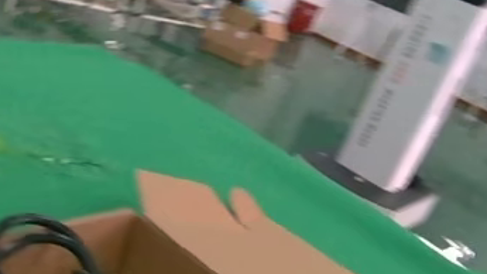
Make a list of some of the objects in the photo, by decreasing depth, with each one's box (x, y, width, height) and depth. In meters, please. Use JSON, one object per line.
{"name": "brown cardboard box", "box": [220, 4, 41, 27], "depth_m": 5.306}
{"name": "brown cardboard box", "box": [202, 21, 86, 45], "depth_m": 5.244}

